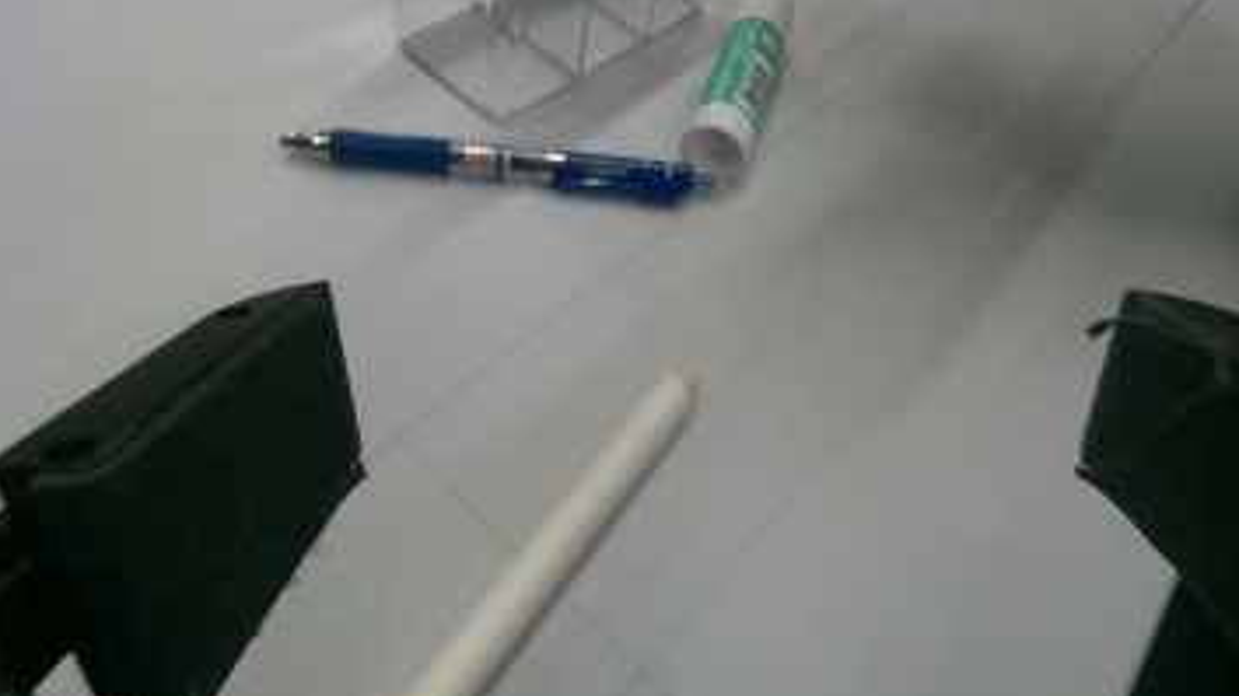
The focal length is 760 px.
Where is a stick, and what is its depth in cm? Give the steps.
Location: (540, 571)
Edges: (499, 581), (545, 618)
Apparent size = √((545 − 499)² + (618 − 581)²) = 59 px
Physical size ≈ 1.5 cm
Depth = focal length × physical size ÷ apparent size = 760 × 1.5 ÷ 59 = 19.3 cm
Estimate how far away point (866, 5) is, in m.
0.37
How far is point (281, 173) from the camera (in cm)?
24.9
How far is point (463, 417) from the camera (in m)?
0.22
